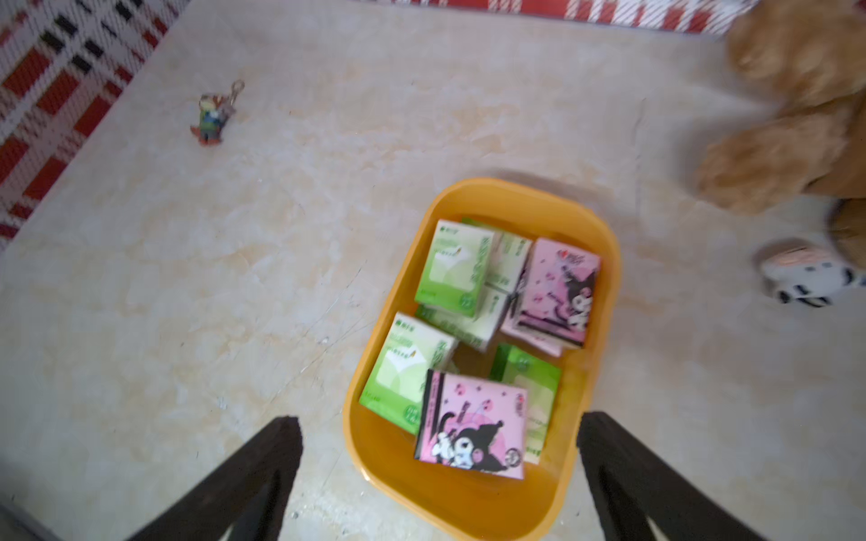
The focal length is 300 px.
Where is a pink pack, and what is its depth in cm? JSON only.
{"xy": [473, 414], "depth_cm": 22.0}
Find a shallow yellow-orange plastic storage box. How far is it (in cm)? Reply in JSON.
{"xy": [512, 504], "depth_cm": 23.4}
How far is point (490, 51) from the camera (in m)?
0.435
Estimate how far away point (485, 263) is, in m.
0.267
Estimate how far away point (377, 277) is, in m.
0.344
